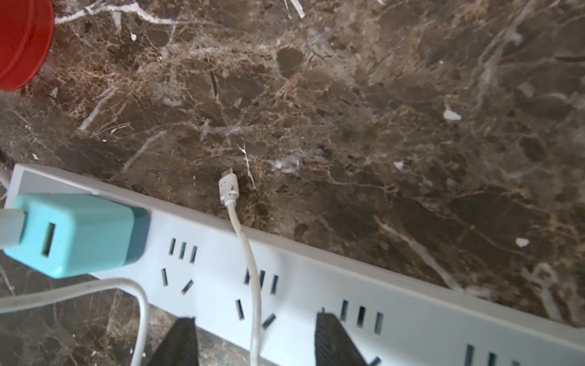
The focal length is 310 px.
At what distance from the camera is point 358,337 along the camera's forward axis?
0.420 ft

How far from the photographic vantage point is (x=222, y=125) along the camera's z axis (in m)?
0.183

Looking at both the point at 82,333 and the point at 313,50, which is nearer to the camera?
the point at 313,50

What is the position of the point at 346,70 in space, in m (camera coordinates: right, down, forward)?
(0.028, -0.056, 0.166)

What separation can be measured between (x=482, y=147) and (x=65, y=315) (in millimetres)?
266

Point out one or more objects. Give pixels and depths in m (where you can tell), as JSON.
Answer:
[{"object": "thin white cable", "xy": [253, 287]}, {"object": "teal charger", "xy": [81, 233], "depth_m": 0.116}]

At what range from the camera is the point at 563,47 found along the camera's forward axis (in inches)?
5.68

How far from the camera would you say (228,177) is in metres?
0.174

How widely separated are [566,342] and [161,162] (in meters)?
0.196

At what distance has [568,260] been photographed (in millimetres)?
140

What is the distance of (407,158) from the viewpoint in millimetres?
157

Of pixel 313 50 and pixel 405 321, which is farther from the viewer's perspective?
pixel 313 50

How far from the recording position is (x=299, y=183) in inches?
6.67

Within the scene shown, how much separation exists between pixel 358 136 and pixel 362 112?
1.2cm

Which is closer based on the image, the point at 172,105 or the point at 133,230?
the point at 133,230

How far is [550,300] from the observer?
141 mm

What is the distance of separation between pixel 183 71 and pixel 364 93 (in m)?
0.115

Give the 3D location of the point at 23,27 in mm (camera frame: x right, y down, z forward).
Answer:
(-207, -112, 208)
